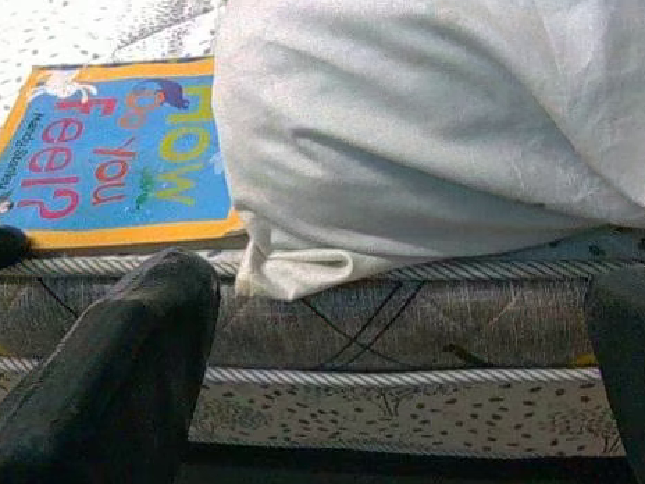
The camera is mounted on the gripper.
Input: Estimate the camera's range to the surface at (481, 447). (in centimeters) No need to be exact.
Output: 40 cm
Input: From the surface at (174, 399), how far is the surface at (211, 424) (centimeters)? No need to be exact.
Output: 38 cm
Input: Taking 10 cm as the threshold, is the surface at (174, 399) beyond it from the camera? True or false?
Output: False
